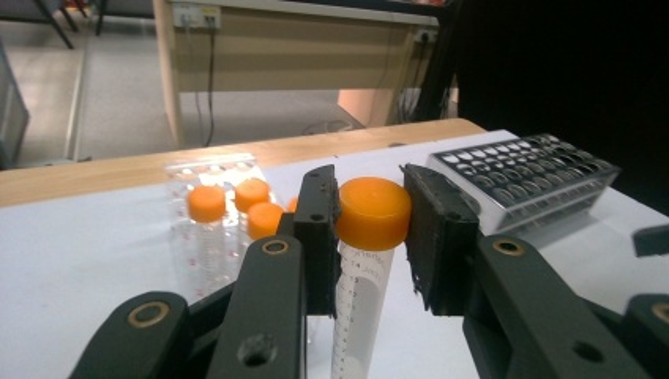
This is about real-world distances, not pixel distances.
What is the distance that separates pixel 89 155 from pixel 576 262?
5.903 feet

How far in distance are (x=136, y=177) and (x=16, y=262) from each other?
0.16 metres

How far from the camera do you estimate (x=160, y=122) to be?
1.88 metres

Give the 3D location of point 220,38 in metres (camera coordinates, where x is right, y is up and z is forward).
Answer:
(-0.455, 0.603, 1.364)

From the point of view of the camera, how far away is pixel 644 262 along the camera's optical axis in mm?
398

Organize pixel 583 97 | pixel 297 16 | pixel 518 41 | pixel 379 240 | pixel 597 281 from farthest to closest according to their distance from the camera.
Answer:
1. pixel 297 16
2. pixel 518 41
3. pixel 583 97
4. pixel 597 281
5. pixel 379 240

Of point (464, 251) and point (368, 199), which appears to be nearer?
point (464, 251)

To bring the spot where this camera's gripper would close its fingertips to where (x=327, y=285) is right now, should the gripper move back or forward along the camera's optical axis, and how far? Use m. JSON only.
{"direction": "back", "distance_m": 0.029}

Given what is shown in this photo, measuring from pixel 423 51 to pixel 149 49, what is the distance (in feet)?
7.69

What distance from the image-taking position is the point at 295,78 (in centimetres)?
161.2

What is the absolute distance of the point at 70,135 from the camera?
1.63 meters

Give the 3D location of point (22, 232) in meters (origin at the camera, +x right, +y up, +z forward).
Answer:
(-0.269, -0.038, 0.294)

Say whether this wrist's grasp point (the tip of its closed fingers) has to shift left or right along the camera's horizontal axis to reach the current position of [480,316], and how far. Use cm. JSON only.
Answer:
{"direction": "right", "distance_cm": 2.2}

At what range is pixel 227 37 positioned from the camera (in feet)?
4.51

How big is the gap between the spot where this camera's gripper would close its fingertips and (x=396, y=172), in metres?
0.37

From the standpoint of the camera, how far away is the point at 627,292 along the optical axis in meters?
0.35

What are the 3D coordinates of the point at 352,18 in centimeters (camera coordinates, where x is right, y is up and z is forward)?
(8.3, 75.6, 150.8)

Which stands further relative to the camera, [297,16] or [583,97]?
[297,16]

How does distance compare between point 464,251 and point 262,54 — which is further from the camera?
point 262,54

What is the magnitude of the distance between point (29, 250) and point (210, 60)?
1.28 metres

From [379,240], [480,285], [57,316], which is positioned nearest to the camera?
[480,285]

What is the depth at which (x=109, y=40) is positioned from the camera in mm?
2926

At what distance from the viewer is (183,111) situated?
1.61m

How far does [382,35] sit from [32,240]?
1.67 meters

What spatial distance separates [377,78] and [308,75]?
0.39 m

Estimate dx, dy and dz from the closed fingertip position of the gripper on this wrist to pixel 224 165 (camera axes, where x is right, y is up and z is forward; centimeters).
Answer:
(-10.5, 2.3, 18.8)

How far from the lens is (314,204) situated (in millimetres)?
87
